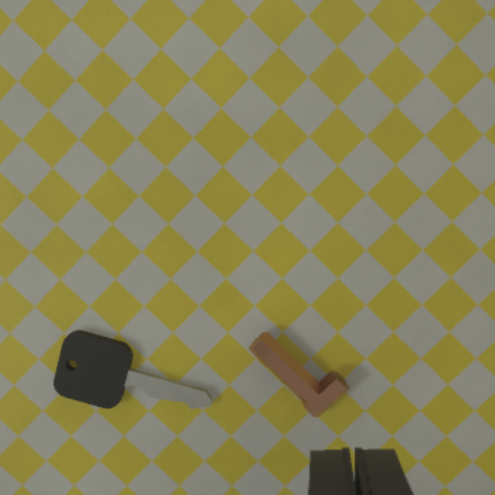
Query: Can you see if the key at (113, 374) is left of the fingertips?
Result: Yes
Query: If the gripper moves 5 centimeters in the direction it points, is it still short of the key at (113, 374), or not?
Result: Yes
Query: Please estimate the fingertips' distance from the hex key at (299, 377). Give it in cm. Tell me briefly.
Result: Estimated at 9.7 centimeters.
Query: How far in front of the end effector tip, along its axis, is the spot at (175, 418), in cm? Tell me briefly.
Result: Something like 10.4 centimeters.
